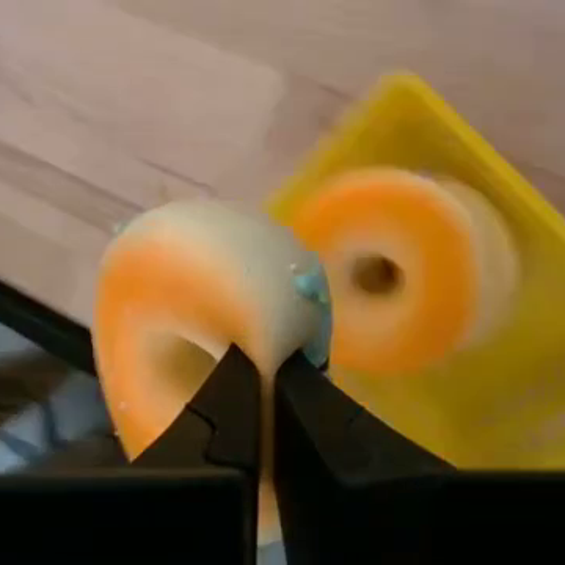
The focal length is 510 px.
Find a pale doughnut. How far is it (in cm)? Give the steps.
Location: (394, 217)
Endpoints: (381, 167), (439, 358)
Size in the image = √((439 - 381)² + (358 - 167)²) = 200 px
Actual size ≈ 7.4 cm
Distance = focal length × actual size / size in the image = 510 × 7.4 / 200 = 18.9 cm
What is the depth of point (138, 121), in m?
0.277
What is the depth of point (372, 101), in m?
0.182
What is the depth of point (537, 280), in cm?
22.5
